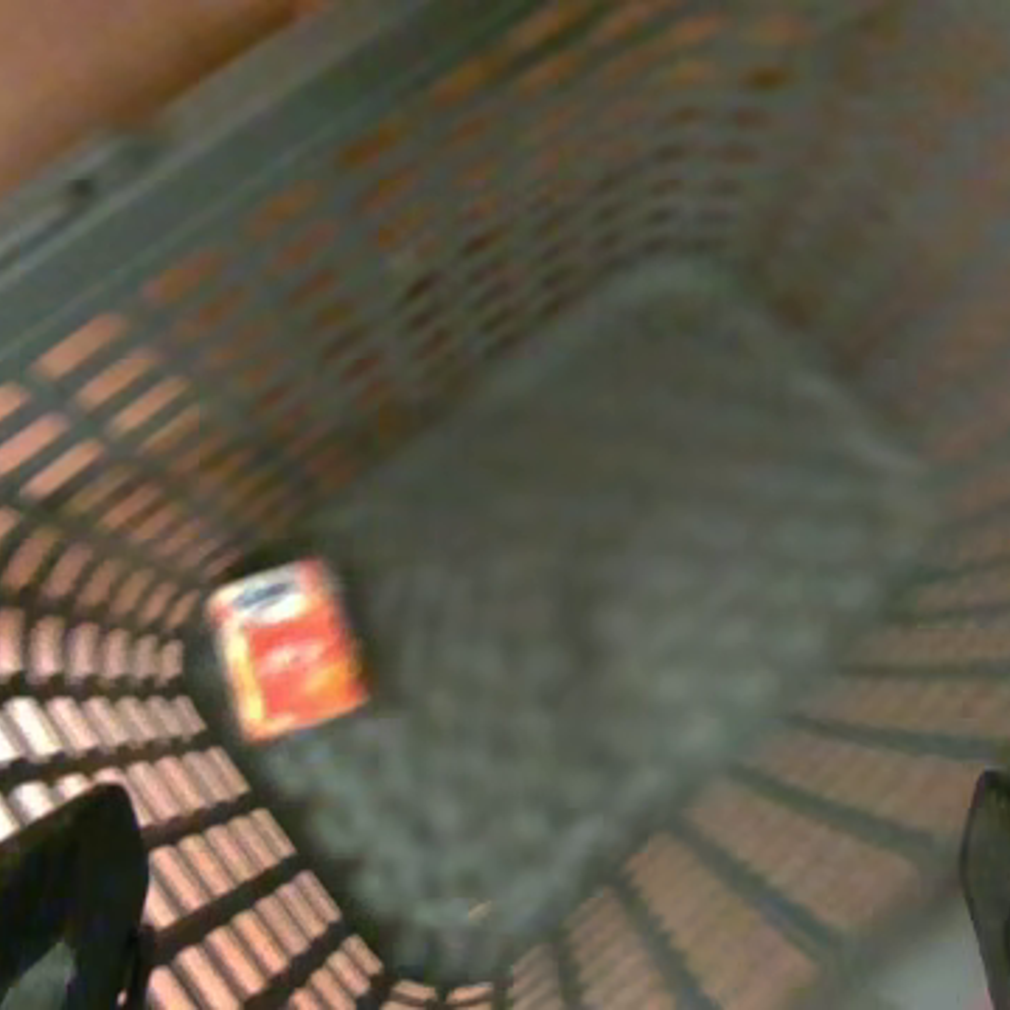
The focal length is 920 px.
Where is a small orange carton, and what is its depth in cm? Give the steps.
Pixel: (273, 613)
Opposite edges: (266, 574), (308, 725)
Apparent size = √((308 - 266)² + (725 - 574)²) = 157 px
True size ≈ 7.4 cm
Depth = focal length · true size / apparent size = 920 · 7.4 / 157 = 43.4 cm
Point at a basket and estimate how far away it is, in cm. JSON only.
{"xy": [812, 360], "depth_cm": 48.0}
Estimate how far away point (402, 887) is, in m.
0.427
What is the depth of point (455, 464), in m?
0.477
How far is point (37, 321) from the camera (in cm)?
25.8
